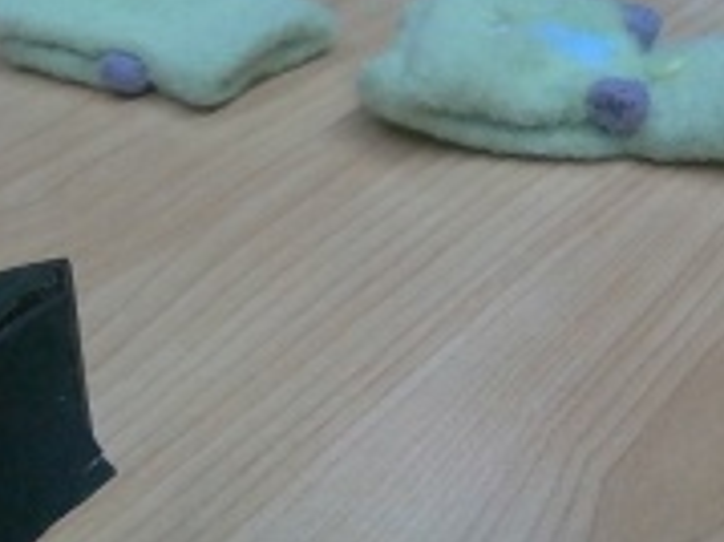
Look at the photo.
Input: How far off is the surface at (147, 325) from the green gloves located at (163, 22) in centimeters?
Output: Around 13.1 cm
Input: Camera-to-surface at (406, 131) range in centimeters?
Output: Around 25.8 cm
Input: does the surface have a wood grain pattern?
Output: Yes, it has a visible wood grain pattern.
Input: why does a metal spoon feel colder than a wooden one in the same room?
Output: Metal conducts heat away from your hand faster than wood does.
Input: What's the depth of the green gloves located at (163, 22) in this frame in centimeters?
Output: Around 29.1 cm
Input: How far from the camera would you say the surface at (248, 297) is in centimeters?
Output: Around 20.4 cm
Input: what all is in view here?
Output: Two fuzzy pale green fabric items with purple bobbles, a dark gripper-like piece at the edge, and a wood-grain surface.
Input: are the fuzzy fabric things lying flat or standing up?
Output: lying flat
